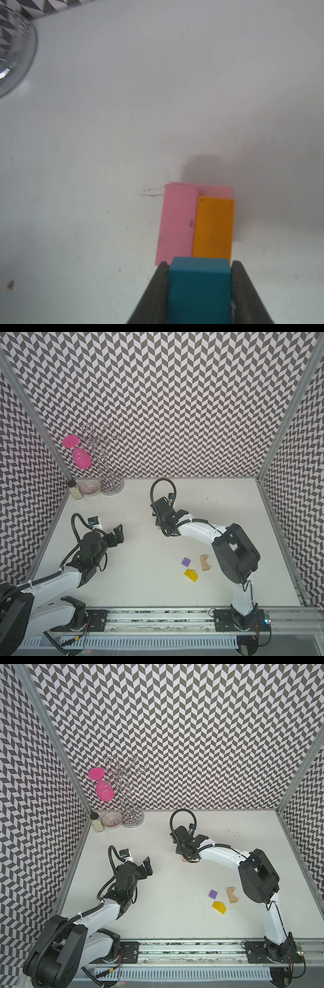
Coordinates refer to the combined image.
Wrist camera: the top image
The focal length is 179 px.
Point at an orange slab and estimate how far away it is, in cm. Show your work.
Pixel: (213, 227)
Edges: (195, 226), (233, 230)
Apparent span = √((233 − 195)² + (230 − 226)²) = 38 px
Physical span ≈ 2.7 cm
Distance = focal length × physical span / apparent span = 179 × 2.7 / 38 = 12.7 cm
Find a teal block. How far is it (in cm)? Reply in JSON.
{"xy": [198, 289], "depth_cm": 8.3}
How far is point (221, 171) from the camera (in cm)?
18.4
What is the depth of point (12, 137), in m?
0.26
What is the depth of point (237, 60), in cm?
20.6
